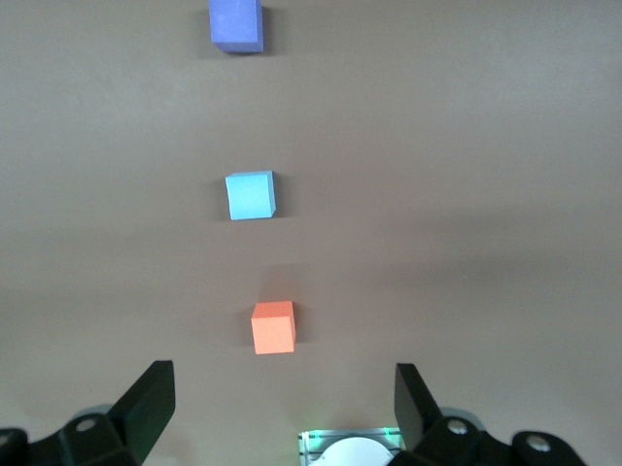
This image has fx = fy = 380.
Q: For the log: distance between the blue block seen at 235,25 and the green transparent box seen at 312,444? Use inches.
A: 28.3 in
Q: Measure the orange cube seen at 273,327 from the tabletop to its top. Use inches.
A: 2.2 in
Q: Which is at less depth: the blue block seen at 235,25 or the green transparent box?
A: The blue block
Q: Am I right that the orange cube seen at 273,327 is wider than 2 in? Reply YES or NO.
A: YES
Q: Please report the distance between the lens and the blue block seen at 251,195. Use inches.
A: 20.9 in
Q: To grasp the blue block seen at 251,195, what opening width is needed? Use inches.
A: 2.5 in
